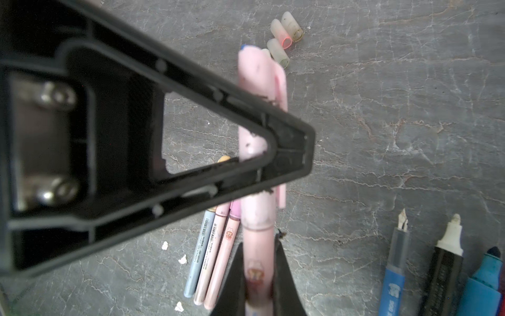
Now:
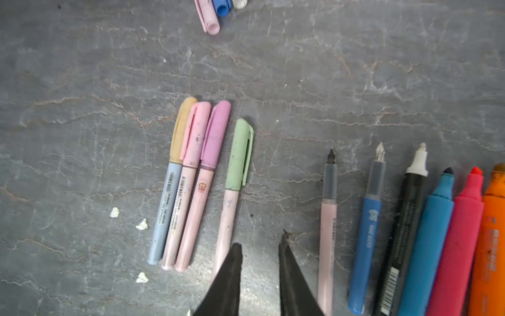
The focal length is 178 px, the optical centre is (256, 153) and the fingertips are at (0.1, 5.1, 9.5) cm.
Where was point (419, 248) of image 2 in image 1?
out of view
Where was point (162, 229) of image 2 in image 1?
[196, 267]
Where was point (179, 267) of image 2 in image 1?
[207, 305]
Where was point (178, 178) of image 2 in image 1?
[211, 224]
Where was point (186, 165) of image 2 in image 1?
[218, 214]
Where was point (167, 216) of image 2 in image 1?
[201, 256]
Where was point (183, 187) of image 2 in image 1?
[214, 233]
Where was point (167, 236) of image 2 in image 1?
[200, 275]
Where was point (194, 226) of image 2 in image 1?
[221, 270]
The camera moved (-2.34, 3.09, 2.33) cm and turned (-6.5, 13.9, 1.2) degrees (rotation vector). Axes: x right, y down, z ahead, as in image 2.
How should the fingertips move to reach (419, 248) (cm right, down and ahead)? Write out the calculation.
Match in image 1: out of view, so can't triangulate
Depth ≈ 13.2 cm
Right of the camera ≈ 12.1 cm
Down from the camera ≈ 6.6 cm
Offset = (right, down, depth) - fingertips = (12.1, 6.6, 13.2) - (0.1, 5.1, 9.5) = (12.0, 1.5, 3.7) cm
If I closed now, would that point be between the fingertips? no
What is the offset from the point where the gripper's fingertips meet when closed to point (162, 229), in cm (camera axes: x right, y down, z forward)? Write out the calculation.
Match in image 1: (196, 267)
Lens distortion: small, but non-square pixels can throw off triangulation
Depth ≈ 15.1 cm
Right of the camera ≈ -8.0 cm
Down from the camera ≈ 6.0 cm
Offset = (right, down, depth) - fingertips = (-8.0, 6.0, 15.1) - (0.1, 5.1, 9.5) = (-8.1, 0.9, 5.6) cm
If I closed now, would that point be between the fingertips? no
